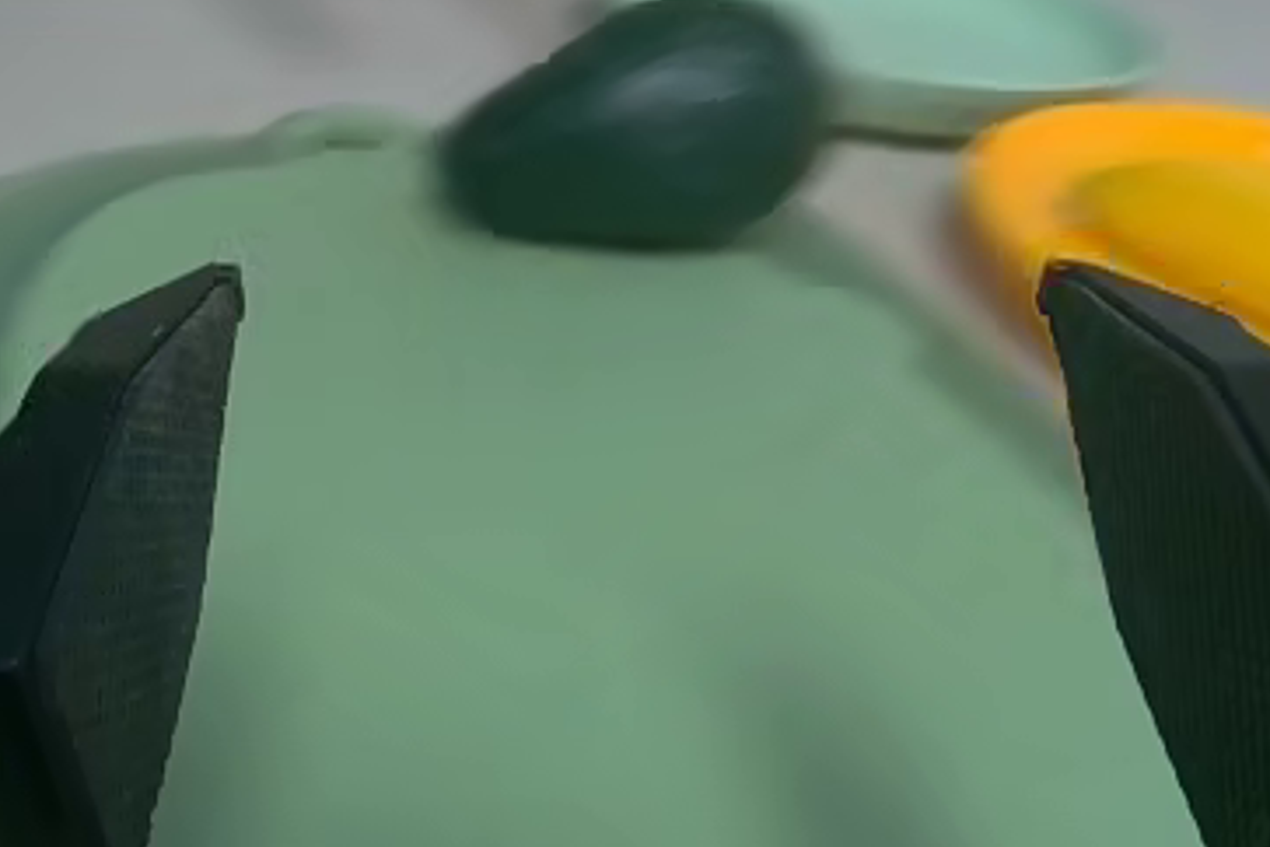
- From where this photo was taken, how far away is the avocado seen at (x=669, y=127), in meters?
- 0.292 meters
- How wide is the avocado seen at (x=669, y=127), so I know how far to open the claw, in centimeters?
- 5.5 centimeters
